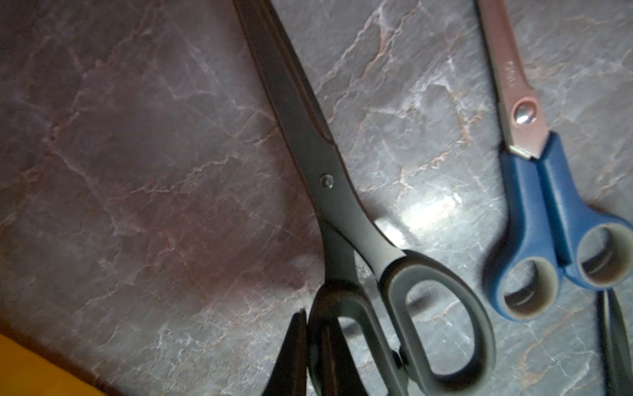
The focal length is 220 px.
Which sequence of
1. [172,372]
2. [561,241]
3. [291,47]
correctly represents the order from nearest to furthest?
[291,47], [561,241], [172,372]

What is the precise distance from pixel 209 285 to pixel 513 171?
0.143m

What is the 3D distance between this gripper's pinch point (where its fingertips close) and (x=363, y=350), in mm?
45

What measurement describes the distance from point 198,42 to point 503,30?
112 mm

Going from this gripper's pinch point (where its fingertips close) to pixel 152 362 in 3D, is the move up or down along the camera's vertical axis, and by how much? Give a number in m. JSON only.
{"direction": "down", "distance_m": 0.033}

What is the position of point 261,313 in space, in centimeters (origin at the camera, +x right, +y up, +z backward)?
(-2.6, -5.6, -11.2)

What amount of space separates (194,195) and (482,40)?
0.425 ft

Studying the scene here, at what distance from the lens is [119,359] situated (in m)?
0.117

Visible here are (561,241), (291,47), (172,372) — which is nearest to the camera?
(291,47)

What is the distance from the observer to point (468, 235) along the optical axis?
4.11 inches

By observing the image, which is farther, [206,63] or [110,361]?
[110,361]

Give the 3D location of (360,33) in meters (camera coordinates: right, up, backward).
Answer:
(0.017, 0.057, -0.083)

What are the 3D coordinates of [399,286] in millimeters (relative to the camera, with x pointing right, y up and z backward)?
(29, -29, -75)

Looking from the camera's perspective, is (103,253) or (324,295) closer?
(324,295)

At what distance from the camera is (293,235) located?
102 millimetres

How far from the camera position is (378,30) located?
0.083 metres

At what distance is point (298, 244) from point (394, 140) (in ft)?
0.199

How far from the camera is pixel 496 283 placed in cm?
10.3

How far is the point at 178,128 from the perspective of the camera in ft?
0.295

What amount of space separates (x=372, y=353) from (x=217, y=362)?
0.285ft

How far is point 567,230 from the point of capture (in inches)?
3.76

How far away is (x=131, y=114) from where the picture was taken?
8.8cm

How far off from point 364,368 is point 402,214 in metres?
0.085

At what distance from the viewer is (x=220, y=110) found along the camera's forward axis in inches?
3.49

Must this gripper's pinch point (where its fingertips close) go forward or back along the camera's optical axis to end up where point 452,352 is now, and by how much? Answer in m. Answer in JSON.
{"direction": "forward", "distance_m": 0.026}

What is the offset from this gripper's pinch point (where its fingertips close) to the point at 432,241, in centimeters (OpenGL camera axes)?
(5.6, 3.0, -0.9)

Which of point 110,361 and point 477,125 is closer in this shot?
point 477,125
